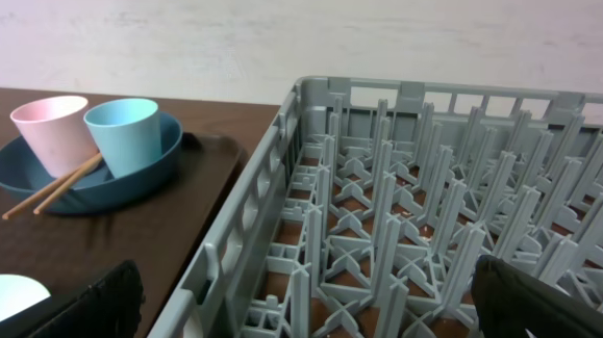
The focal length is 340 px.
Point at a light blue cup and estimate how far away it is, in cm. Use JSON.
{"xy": [129, 139], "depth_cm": 35.4}
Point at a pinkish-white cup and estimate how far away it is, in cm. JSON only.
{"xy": [48, 120], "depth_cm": 35.1}
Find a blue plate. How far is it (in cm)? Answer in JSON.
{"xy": [101, 191], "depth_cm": 33.6}
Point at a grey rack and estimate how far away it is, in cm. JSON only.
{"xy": [411, 187], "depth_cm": 39.4}
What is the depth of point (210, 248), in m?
0.19
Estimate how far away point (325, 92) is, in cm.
46.1
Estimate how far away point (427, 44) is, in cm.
52.9
